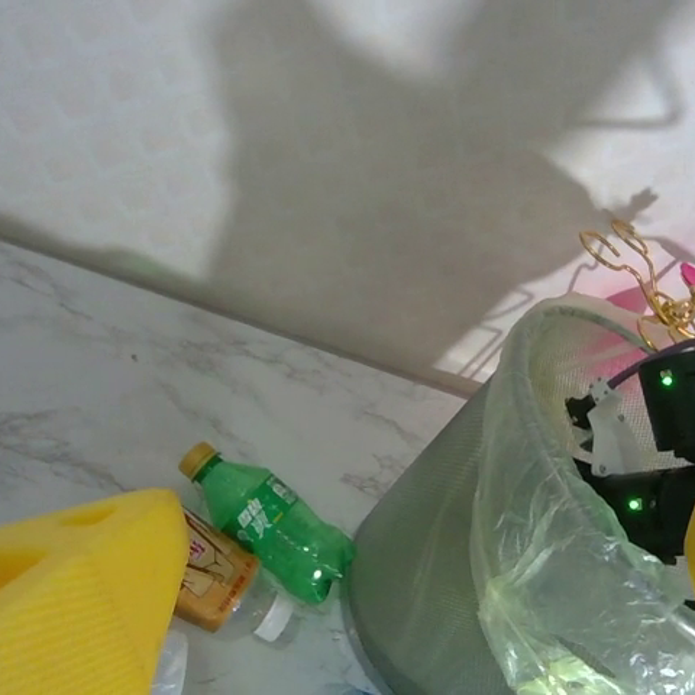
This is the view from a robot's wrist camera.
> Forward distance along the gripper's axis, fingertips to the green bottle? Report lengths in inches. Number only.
9.8
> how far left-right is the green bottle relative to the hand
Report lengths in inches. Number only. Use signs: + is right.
-5.6
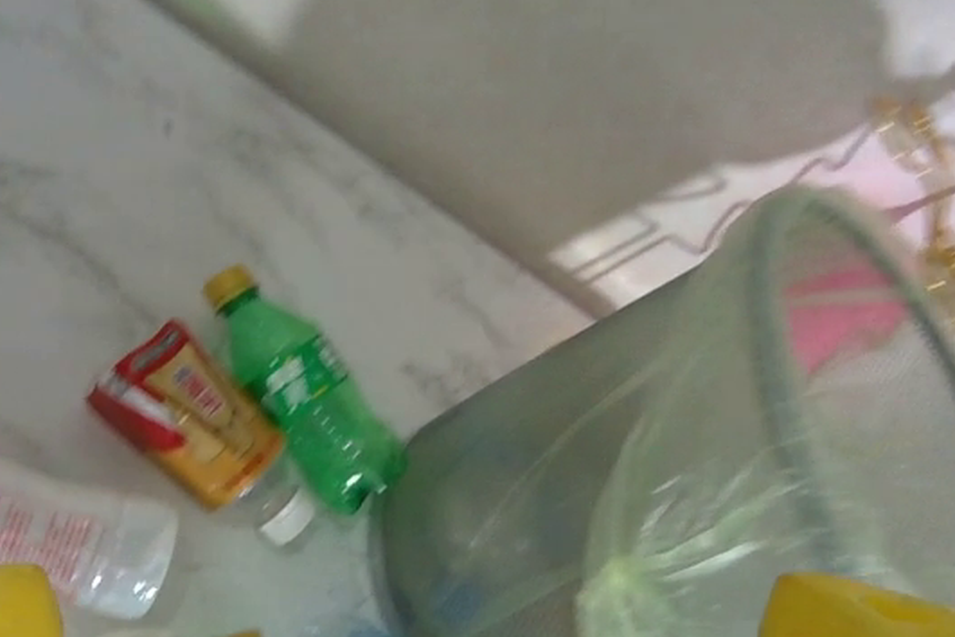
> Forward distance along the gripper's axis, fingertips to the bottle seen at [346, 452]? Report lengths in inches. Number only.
10.6
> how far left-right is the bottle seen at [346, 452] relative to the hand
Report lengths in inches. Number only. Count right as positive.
-1.5
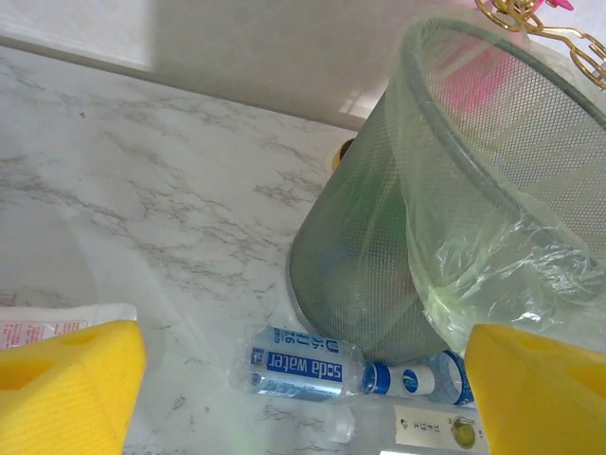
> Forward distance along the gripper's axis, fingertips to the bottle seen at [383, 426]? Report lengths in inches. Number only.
5.5
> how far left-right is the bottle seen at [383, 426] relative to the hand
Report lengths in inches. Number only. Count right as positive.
+2.9
